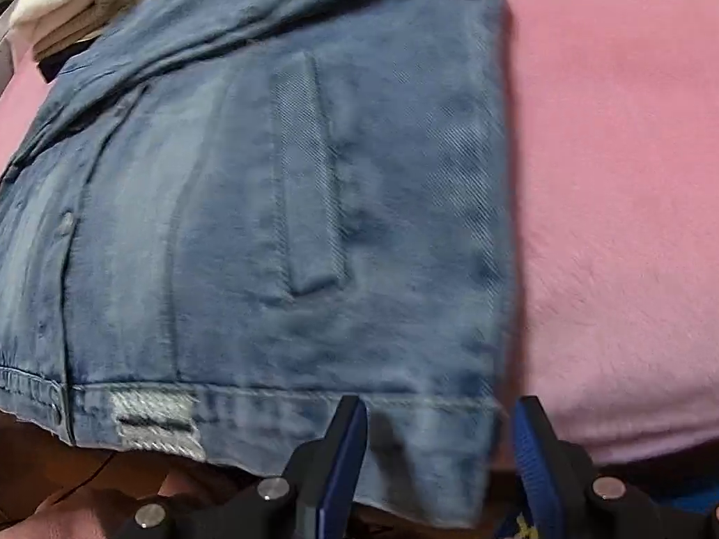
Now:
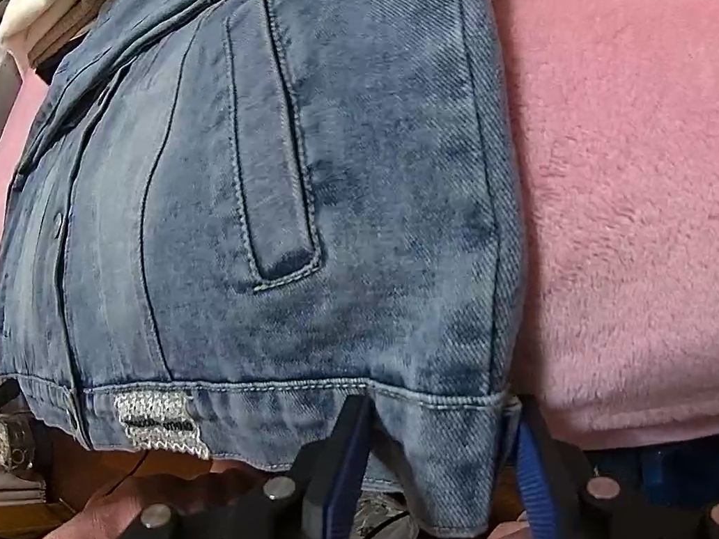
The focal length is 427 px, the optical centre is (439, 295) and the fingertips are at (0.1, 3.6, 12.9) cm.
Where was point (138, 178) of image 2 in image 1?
[168, 195]
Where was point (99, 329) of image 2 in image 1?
[104, 329]
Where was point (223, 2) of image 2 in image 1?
[262, 49]
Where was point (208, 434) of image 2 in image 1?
[206, 436]
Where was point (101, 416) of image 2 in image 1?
[92, 412]
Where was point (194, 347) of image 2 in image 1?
[210, 353]
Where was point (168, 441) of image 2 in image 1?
[161, 441]
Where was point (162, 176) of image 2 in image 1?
[197, 198]
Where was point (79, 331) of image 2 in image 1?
[79, 329]
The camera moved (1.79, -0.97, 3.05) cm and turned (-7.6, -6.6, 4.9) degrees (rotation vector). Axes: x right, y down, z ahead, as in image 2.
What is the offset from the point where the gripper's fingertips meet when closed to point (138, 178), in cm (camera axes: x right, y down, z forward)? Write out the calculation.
Same point in image 1: (168, 195)
Lens distortion: too large to triangulate
Depth by eye: about 15.0 cm
Right of the camera: about -13.4 cm
Down from the camera: about -5.2 cm
Offset = (right, down, depth) - fingertips = (-13.4, -5.2, 15.0) - (0.1, 3.6, 12.9) = (-13.5, -8.8, 2.1) cm
Would the fingertips close on that exact spot? no
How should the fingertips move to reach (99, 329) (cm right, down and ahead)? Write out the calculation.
Same point in image 1: (104, 329)
Lens distortion: too large to triangulate
Depth by eye: about 16.5 cm
Right of the camera: about -17.2 cm
Down from the camera: about 1.7 cm
Offset = (right, down, depth) - fingertips = (-17.2, 1.7, 16.5) - (0.1, 3.6, 12.9) = (-17.3, -1.9, 3.6) cm
Would the fingertips close on that exact spot? no
